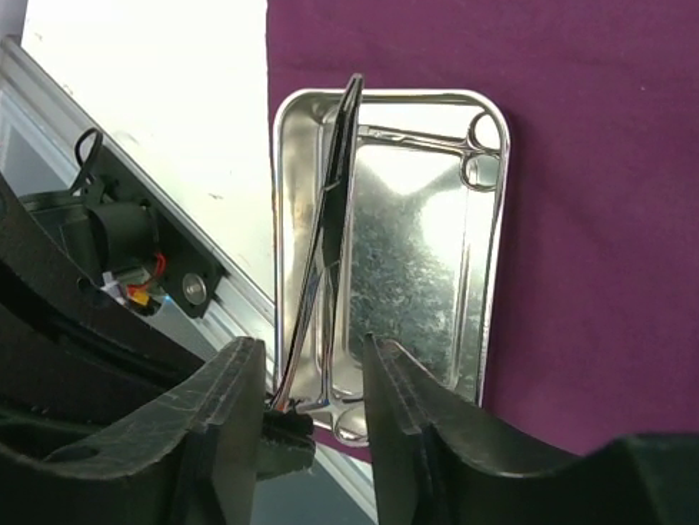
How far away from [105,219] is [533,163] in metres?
0.349

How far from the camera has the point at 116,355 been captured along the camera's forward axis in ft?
0.437

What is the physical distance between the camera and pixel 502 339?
0.367 meters

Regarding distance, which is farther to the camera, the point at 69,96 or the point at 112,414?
the point at 69,96

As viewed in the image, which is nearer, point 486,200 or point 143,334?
point 143,334

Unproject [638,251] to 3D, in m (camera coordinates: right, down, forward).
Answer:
(0.156, -0.006, 0.312)

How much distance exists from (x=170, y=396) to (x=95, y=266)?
0.399m

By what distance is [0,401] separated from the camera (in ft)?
0.336

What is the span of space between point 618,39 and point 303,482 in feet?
1.367

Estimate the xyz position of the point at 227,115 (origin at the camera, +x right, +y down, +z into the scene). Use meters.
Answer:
(-0.099, -0.120, 0.454)

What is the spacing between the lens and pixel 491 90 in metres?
0.337

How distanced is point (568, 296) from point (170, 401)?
291 mm

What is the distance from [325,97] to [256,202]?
12.2cm

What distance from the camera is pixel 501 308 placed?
0.363 meters

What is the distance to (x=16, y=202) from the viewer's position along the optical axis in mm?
123

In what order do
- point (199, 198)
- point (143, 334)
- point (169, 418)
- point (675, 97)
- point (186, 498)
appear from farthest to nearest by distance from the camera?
point (199, 198)
point (675, 97)
point (143, 334)
point (169, 418)
point (186, 498)

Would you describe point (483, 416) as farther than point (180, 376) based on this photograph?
No

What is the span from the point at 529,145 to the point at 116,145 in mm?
397

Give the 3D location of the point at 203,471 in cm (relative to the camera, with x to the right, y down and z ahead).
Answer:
(-1.9, 2.7, 7.1)

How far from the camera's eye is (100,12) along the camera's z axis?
514 millimetres

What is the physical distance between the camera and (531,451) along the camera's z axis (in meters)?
0.074

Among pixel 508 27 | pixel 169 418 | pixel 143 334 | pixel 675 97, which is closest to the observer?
pixel 169 418

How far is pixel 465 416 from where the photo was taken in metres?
0.090
